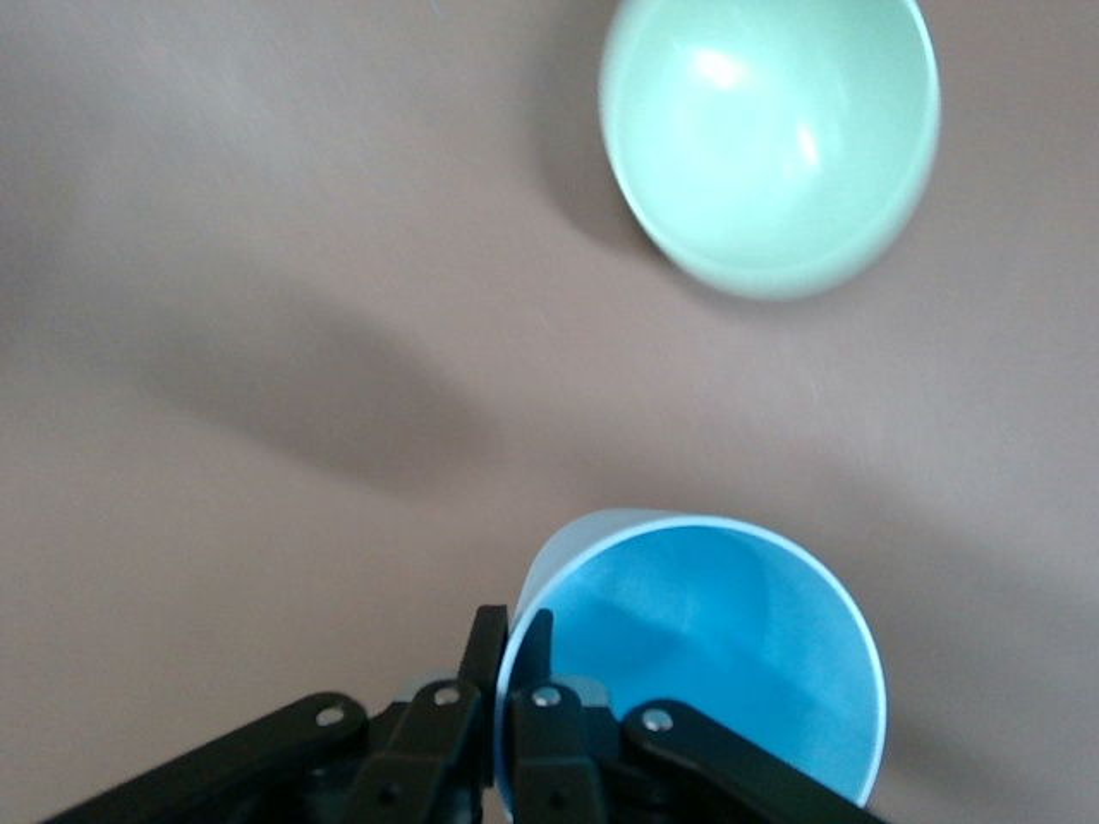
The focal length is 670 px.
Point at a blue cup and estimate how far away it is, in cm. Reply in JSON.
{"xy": [711, 613], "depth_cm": 18.9}
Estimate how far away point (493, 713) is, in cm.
12.7
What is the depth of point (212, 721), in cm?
34.5
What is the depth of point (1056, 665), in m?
0.393
